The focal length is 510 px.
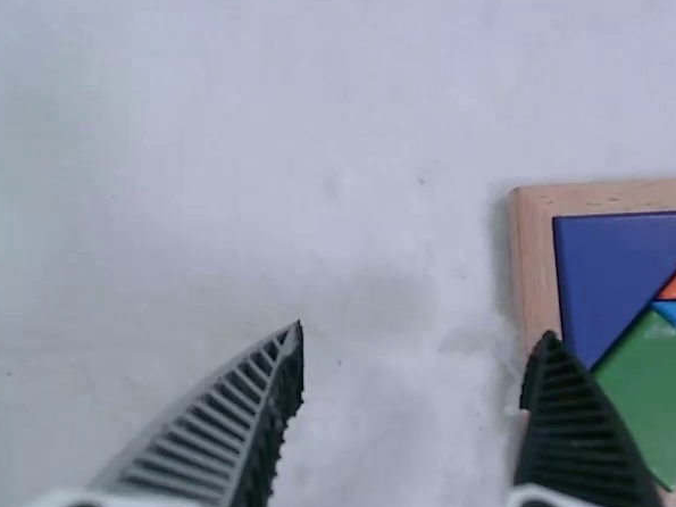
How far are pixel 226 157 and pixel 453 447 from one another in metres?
0.116

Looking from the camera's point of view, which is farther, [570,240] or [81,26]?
[81,26]

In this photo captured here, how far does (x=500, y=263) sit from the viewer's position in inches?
6.22

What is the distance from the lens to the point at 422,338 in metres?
0.159

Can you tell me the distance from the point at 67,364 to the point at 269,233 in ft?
0.257

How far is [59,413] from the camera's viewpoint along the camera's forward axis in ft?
0.542

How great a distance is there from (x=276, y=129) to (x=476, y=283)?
0.082 m

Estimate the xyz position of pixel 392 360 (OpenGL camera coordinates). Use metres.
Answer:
(0.017, -0.033, -0.159)

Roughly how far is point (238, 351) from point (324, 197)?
0.185ft

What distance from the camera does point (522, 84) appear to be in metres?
0.164

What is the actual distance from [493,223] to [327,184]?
0.176 feet

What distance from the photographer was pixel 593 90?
162mm

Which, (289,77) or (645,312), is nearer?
(645,312)

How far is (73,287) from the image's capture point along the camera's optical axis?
17.0 centimetres

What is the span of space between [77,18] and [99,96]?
1.21 inches

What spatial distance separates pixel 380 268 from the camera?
16.2 cm

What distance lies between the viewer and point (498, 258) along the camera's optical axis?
158 mm

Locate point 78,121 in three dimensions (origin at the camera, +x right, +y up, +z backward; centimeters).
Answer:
(-8.9, 4.6, -17.7)

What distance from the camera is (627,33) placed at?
0.163 m

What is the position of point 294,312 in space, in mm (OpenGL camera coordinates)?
(-14, -19, -162)
